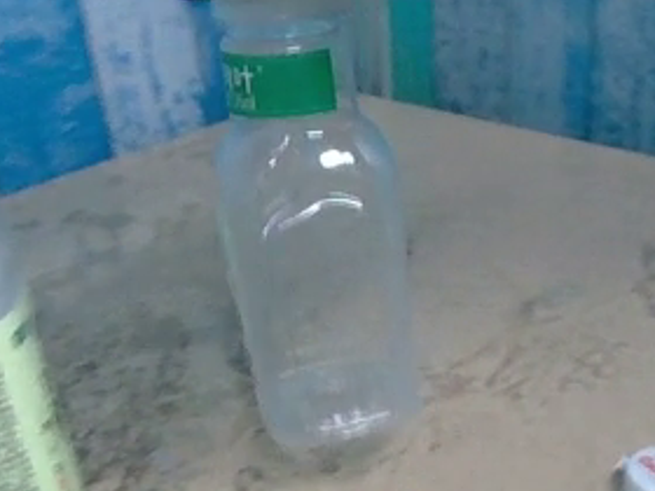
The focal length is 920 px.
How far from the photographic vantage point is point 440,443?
36.9 centimetres

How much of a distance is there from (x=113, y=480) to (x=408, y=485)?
116mm

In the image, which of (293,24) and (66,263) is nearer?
(293,24)

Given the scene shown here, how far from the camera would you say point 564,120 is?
77.6 cm

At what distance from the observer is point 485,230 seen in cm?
56.0

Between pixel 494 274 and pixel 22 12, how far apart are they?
370 mm

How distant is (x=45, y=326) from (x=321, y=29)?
26.7 cm

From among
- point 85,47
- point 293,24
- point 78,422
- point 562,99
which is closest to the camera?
point 293,24

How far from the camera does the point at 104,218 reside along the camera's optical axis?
608 mm

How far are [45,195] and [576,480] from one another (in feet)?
1.437

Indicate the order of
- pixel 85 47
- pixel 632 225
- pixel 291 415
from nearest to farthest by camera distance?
pixel 291 415, pixel 632 225, pixel 85 47

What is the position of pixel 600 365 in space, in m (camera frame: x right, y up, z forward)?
(0.127, -0.056, 0.412)

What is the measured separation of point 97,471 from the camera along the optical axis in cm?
37.2

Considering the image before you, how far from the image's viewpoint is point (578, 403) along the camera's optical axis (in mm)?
385

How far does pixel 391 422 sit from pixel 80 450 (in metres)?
0.135

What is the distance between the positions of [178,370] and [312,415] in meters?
0.126

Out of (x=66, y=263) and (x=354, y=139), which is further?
(x=66, y=263)

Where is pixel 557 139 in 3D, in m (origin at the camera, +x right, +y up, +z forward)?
(0.179, 0.082, 0.704)

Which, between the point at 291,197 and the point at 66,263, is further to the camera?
the point at 66,263

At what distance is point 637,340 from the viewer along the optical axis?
0.429m

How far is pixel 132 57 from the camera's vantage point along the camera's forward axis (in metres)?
0.729

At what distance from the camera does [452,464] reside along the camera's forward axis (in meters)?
0.356

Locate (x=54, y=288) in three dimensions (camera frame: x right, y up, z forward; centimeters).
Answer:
(-14.4, -2.5, 52.2)
